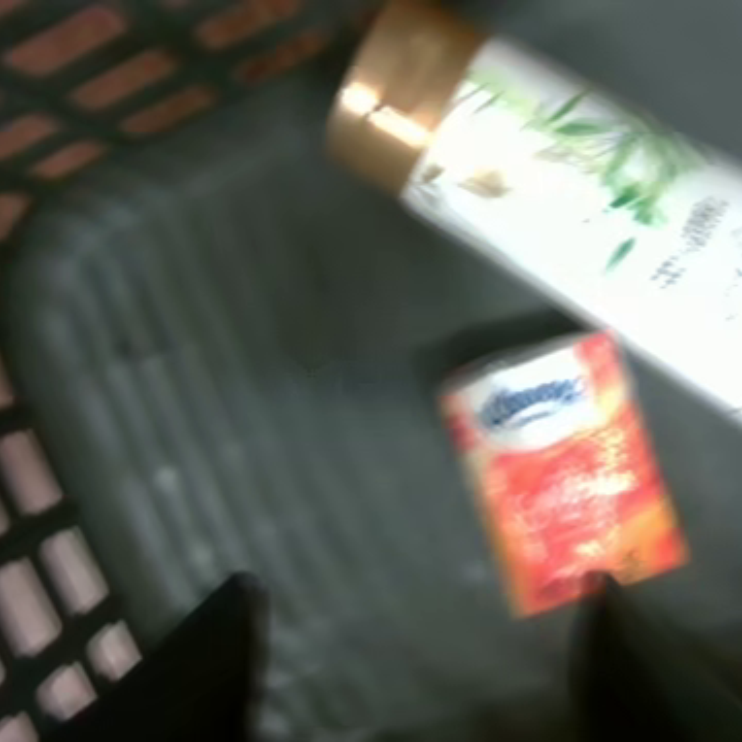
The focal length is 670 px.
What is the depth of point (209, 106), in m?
0.20
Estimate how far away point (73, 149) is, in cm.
19.4
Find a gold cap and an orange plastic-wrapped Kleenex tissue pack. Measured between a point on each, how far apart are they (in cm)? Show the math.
Gold cap: at (419, 44), depth ~ 16.6 cm
Orange plastic-wrapped Kleenex tissue pack: at (543, 415), depth ~ 19.5 cm
Difference across the image ~ 10.1 cm
Depth difference = 19.5 - 16.6 = 2.9 cm
Distance = sqrt(difference across the image**2 + depth difference**2) = sqrt(10.1**2 + 2.9**2) = 10.5 cm
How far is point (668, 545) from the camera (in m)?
0.20
